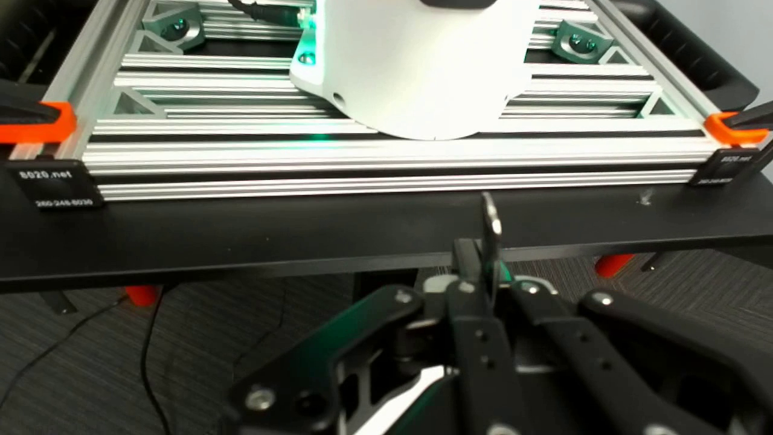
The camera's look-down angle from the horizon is 50°.
